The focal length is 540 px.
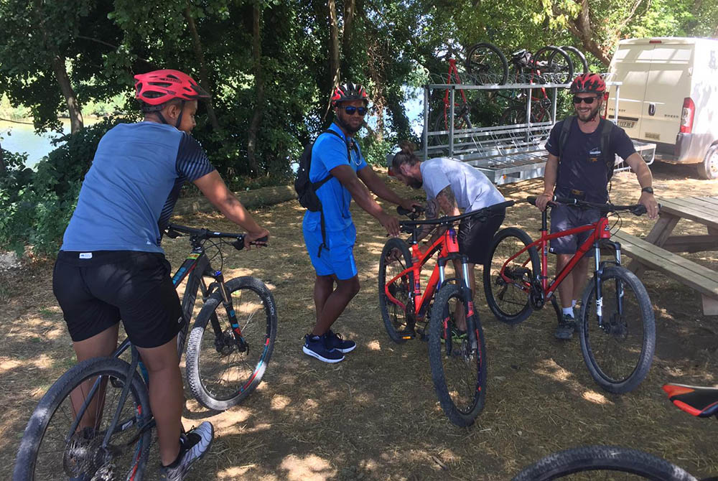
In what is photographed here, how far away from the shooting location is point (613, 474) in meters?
2.03

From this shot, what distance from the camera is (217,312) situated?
3502mm

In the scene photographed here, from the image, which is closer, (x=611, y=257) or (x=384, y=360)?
(x=384, y=360)

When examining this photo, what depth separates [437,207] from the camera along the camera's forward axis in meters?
3.91

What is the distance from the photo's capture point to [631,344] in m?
4.12

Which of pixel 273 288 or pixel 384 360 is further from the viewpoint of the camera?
pixel 273 288

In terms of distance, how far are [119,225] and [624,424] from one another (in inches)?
124

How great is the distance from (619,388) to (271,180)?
7823mm

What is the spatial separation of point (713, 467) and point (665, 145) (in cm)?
884

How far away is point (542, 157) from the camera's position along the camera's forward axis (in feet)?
33.2

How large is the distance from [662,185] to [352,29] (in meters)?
7.02

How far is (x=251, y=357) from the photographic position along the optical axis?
13.4 ft

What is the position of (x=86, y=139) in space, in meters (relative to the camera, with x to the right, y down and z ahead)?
(-4.32, -1.60, 8.62)

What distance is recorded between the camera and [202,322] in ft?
11.0

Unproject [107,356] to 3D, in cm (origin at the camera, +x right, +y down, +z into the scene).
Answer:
(-124, 57, 268)

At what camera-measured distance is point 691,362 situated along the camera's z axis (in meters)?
4.10

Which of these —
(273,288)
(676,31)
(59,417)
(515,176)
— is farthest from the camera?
(676,31)

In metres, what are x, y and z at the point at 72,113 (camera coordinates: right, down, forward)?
(-4.92, -2.19, 9.34)

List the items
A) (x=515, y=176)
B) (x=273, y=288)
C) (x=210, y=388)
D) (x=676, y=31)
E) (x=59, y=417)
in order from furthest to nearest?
(x=676, y=31) → (x=515, y=176) → (x=273, y=288) → (x=210, y=388) → (x=59, y=417)

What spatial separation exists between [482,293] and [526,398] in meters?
1.92

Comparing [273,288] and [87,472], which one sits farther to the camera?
[273,288]

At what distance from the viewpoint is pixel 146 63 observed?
9586 millimetres

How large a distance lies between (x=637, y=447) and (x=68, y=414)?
3.08m
